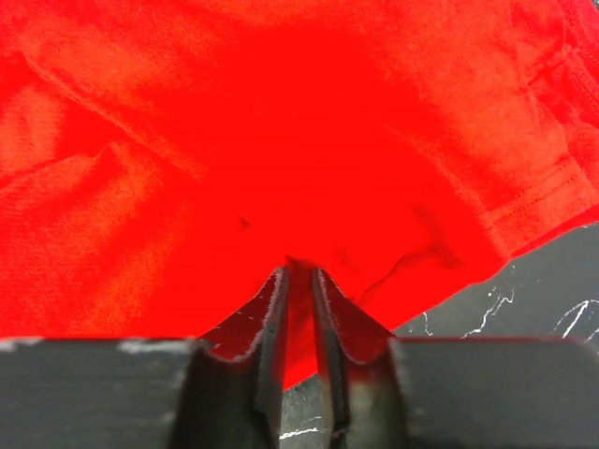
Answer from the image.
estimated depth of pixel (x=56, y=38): 0.116 meters
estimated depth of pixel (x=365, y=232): 0.146 meters
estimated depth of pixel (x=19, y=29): 0.114 meters
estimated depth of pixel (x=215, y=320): 0.142 meters
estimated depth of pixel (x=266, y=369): 0.071 meters
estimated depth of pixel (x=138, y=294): 0.131 meters
